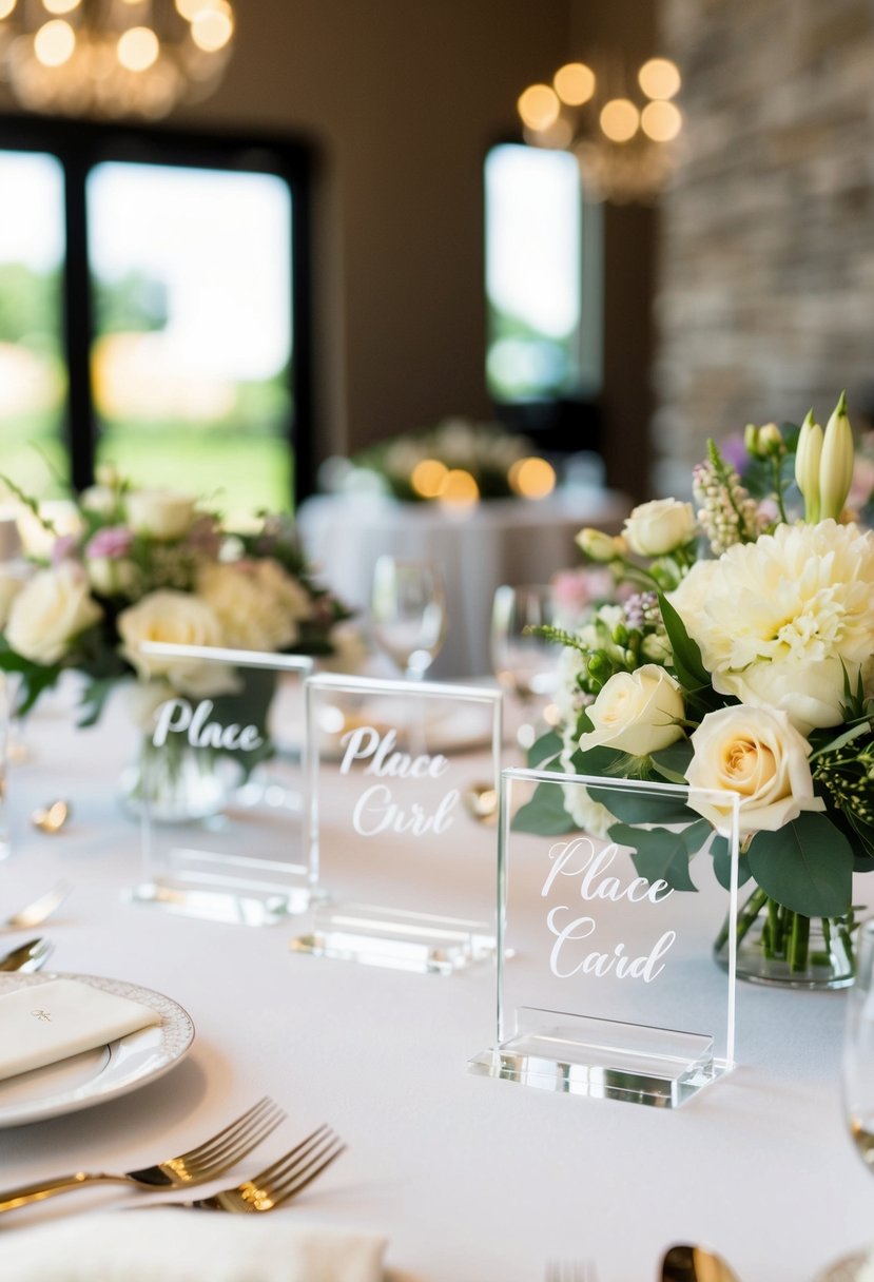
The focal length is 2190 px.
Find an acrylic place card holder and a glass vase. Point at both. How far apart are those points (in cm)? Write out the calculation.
Acrylic place card holder: pixel (613, 938), depth: about 110.2 cm
Glass vase: pixel (790, 947), depth: about 116.9 cm
Gap across the image: about 10.0 cm
Depth gap = 116.9 - 110.2 = 6.7 cm
Distance = sqrt(gap across the image^2 + depth gap^2) = sqrt(10.0^2 + 6.7^2) = 12.0 cm
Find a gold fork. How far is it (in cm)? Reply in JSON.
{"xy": [275, 1177], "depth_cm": 98.6}
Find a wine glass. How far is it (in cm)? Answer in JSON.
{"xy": [523, 648], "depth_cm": 158.9}
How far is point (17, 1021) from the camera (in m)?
1.07
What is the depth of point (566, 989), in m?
1.11
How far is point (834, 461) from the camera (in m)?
1.13
